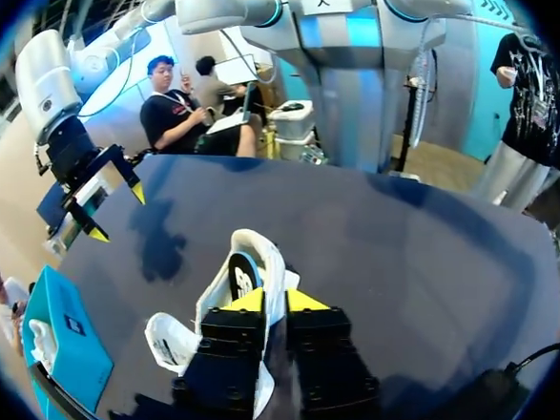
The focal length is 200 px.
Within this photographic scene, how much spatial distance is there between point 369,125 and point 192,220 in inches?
25.44

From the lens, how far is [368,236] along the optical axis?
329 mm

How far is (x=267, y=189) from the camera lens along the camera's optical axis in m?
0.46

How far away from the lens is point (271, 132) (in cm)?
234.2

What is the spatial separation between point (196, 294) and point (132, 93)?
1844 millimetres

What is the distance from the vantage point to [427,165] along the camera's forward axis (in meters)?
1.50

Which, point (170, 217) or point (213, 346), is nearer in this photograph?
point (213, 346)

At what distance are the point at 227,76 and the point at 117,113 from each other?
1.42 meters

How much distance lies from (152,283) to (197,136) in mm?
1149

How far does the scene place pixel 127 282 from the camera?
0.35 metres

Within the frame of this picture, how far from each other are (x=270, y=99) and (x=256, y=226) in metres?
2.69

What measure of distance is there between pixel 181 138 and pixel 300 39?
3.378 ft

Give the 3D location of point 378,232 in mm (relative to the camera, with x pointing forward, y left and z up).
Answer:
(330, -176, -40)

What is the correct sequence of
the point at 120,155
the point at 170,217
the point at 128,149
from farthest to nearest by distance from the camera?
the point at 128,149
the point at 170,217
the point at 120,155

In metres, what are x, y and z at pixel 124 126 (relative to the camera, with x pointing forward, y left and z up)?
(1.325, 1.422, 0.773)

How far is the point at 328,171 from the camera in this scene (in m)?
0.47

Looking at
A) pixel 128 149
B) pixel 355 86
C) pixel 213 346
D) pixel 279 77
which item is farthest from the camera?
pixel 279 77

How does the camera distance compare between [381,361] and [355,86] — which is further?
[355,86]

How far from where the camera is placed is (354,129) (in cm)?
64.4

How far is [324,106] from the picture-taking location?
0.68m

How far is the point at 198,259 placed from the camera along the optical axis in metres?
0.36

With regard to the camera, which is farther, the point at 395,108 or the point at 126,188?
the point at 126,188

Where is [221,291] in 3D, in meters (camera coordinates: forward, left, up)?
(0.224, 0.070, -0.099)
